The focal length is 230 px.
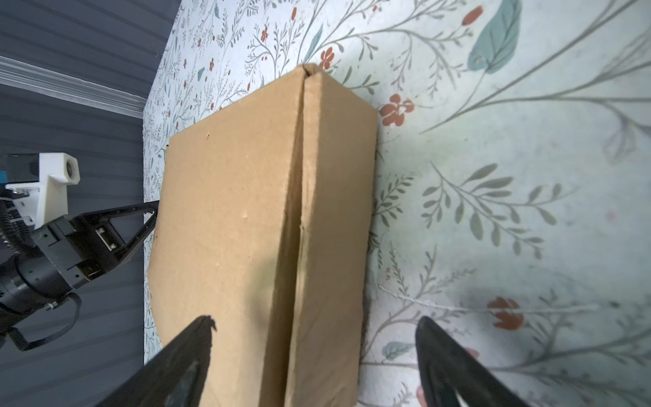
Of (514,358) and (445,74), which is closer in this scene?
(514,358)

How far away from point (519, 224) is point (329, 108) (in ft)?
0.295

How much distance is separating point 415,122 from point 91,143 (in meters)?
0.865

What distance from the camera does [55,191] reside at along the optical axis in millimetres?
253

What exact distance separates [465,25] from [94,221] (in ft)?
1.199

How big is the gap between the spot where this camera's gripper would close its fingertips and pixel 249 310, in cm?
3.3

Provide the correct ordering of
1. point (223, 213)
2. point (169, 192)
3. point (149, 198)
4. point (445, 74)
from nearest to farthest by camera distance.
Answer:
point (445, 74) → point (223, 213) → point (169, 192) → point (149, 198)

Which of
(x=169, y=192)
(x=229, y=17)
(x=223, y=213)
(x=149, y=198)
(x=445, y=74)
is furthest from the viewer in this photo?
(x=149, y=198)

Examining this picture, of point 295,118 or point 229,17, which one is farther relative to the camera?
point 229,17

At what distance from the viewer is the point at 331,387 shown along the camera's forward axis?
0.115 meters

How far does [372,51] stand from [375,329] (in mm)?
160

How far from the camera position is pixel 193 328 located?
0.081m

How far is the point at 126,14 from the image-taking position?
51.4 cm

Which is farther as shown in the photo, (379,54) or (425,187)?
(379,54)

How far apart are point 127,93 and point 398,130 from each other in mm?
902

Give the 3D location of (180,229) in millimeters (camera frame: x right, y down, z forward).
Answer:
(-120, 27, 206)

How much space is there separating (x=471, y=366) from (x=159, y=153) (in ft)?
2.108

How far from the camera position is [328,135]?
101 millimetres

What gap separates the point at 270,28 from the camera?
230 mm

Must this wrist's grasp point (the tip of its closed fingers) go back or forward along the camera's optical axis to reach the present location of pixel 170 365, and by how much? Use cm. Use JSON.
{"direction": "back", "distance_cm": 2.8}

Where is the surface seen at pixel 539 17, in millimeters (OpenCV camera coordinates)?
(90, -67, 91)

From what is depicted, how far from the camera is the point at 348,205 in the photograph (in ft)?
0.372

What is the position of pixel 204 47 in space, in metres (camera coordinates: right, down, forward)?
(-0.171, -0.221, 0.360)

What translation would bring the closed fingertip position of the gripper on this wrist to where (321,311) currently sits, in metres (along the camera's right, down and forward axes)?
(0.005, -0.002, 0.011)

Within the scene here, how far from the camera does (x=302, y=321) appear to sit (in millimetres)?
97

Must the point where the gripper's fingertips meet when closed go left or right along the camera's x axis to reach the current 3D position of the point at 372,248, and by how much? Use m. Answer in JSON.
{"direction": "right", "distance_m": 0.037}

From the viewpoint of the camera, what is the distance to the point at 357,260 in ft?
0.398
